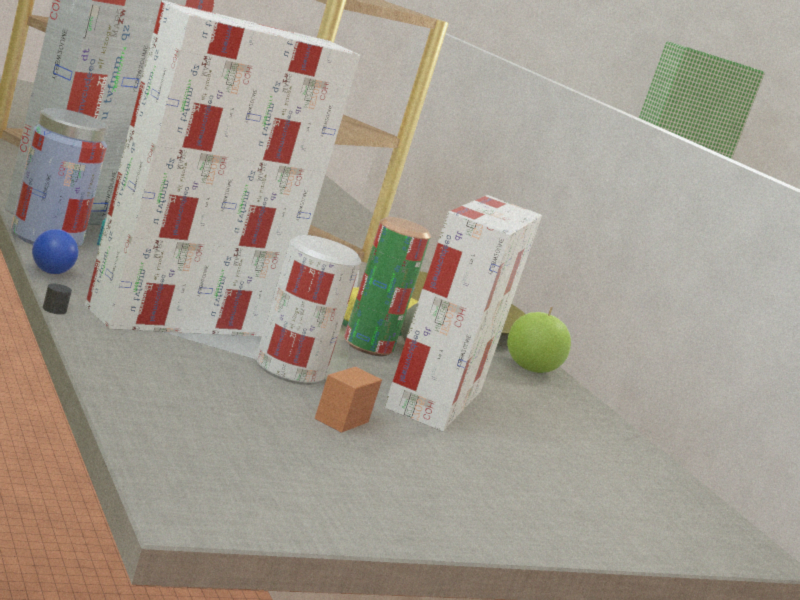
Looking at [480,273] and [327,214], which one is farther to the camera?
[327,214]

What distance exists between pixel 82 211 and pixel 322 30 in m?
0.321

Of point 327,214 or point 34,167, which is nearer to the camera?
point 34,167

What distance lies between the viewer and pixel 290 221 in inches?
46.76

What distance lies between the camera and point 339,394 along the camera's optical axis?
1052 mm

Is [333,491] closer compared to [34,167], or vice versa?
[333,491]

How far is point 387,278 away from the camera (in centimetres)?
124.6

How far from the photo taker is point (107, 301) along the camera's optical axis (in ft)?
3.681

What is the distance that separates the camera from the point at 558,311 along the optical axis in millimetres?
1796

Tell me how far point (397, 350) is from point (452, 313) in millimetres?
216

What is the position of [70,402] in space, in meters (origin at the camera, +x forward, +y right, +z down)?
(0.984, -0.257, 0.080)

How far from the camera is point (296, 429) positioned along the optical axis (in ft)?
3.391

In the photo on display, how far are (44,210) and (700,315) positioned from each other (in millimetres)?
779

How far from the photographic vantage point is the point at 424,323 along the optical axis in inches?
43.95

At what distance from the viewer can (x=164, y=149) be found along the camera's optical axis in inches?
42.48

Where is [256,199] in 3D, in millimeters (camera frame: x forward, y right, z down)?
(1155, -131, -92)

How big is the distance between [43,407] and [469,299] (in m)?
2.123

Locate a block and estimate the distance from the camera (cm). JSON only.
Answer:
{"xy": [348, 399], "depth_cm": 104.8}
